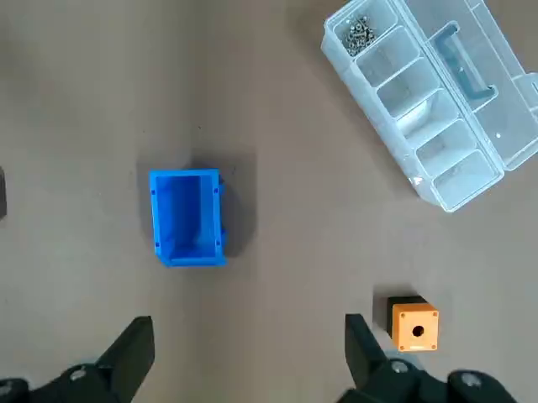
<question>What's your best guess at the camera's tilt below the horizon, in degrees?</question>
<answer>82</answer>
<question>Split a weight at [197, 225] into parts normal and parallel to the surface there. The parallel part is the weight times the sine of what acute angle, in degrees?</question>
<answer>0</answer>
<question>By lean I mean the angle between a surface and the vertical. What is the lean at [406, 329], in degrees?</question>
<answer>86</answer>
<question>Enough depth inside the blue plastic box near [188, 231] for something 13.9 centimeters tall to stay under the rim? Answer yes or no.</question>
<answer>no</answer>
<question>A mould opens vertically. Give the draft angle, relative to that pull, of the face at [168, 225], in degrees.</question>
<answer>7</answer>
